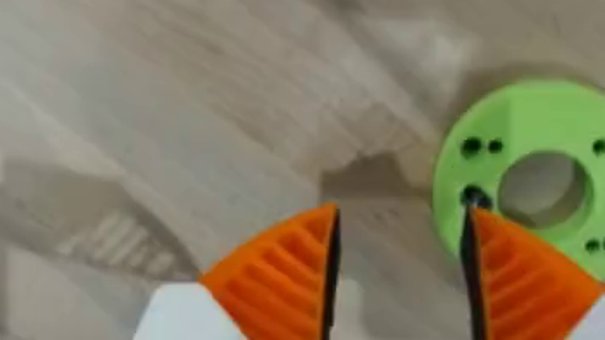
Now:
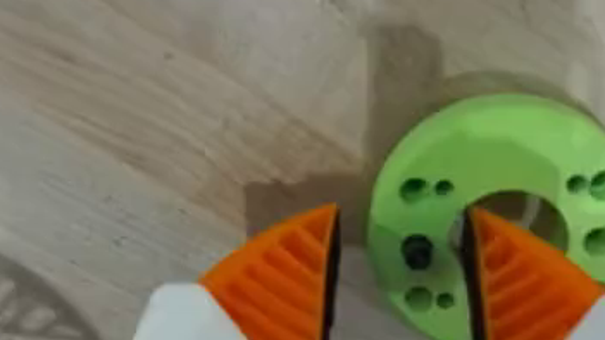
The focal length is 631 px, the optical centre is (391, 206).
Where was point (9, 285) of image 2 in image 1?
[143, 233]
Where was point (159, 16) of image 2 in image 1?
[285, 23]
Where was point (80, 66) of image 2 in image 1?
[223, 58]
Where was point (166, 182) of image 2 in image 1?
[275, 150]
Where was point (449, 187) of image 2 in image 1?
[495, 143]
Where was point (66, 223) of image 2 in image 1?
[195, 181]
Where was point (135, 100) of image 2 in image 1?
[260, 85]
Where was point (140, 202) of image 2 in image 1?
[253, 166]
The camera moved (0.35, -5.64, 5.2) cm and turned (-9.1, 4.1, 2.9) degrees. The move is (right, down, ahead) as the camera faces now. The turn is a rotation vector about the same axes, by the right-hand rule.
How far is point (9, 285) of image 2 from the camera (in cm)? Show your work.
Match in image 1: (143, 233)
Lens distortion: small
With the camera's turn undone = (143, 233) rotated by (9.1, -4.1, -2.9) degrees = (87, 146)
Parallax in y = 146 - 285 = -139 px
Pixels from centre = 146 - 206 = -60 px
Depth = (focal length × move down - pixels from centre × move ahead) / parallax = (631 × (-5.64) - (-60) × 5.2) / (-139) = (-3558.84 - (-312)) / (-139) = -3246.84 / (-139) = 23.4 cm
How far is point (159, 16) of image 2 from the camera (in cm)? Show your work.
Match in image 1: (285, 23)
Lens distortion: small
With the camera's turn undone = (285, 23) rotated by (9.1, -4.1, -2.9) degrees = (217, -88)
Parallax in y = -88 - 16 = -104 px
Pixels from centre = -88 - 206 = -294 px
Depth = (focal length × move down - pixels from centre × move ahead) / parallax = (631 × (-5.64) - (-294) × 5.2) / (-104) = (-3558.84 - (-1528.8)) / (-104) = -2030.04 / (-104) = 19.5 cm
